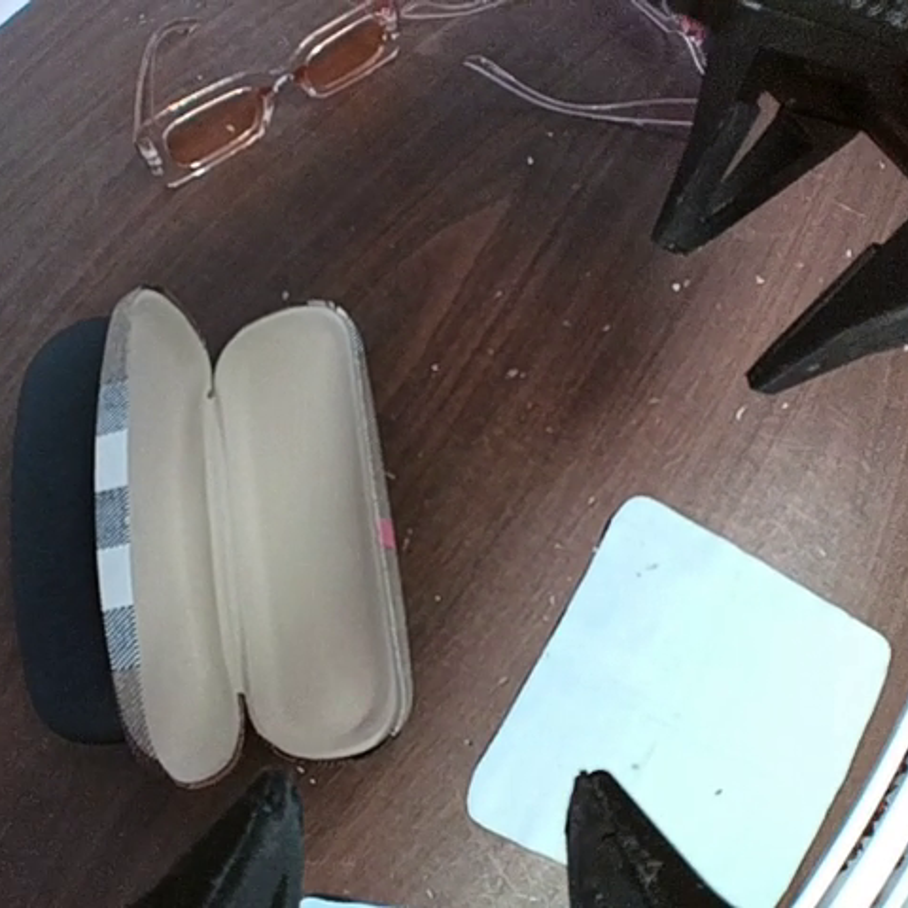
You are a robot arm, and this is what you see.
> Give the horizontal offset in the image from the fingertips to the case at pixel (248,558). [centimeters]
left by 6.6
> Would the case at pixel (248,558) remain out ahead of the end effector after it moves 20 centimetres forward? Reply YES or NO.
NO.
